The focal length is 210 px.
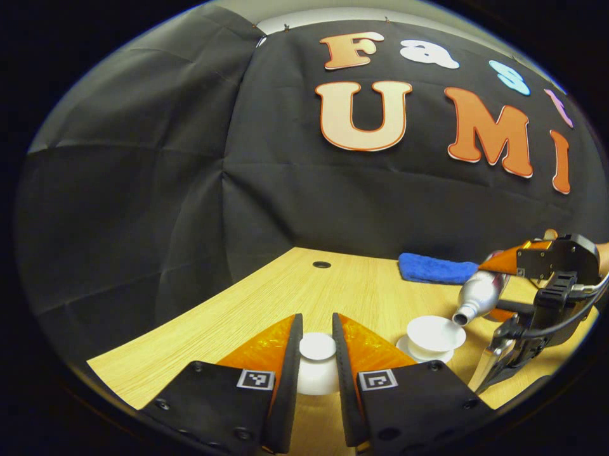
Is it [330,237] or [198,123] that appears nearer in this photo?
[198,123]

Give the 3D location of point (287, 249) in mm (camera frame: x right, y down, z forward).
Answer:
(-63, 93, 753)

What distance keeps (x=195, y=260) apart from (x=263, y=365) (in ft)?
1.970

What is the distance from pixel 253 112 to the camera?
626 millimetres

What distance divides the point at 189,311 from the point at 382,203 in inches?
24.11

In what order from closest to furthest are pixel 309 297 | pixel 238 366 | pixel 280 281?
pixel 238 366, pixel 309 297, pixel 280 281

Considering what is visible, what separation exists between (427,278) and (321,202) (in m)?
0.430

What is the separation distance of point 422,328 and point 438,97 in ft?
2.396

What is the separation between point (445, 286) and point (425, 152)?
0.455 meters

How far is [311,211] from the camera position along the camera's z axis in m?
0.691

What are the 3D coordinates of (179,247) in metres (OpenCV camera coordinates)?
(-0.366, 0.064, 0.513)

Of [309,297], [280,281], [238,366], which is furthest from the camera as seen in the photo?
[280,281]

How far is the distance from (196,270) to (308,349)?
1.989ft

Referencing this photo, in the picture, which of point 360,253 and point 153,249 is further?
point 360,253

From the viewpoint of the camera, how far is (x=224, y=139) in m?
0.627

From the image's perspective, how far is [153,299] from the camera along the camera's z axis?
1.334 feet

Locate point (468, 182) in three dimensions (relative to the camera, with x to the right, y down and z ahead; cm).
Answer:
(51.3, -17.0, 47.0)

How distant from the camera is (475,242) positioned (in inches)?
20.03

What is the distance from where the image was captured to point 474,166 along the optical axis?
1.455 ft

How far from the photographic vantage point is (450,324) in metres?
0.198

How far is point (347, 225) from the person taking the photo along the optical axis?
669 millimetres

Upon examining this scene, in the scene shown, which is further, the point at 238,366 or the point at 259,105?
the point at 259,105

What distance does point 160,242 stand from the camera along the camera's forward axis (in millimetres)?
444
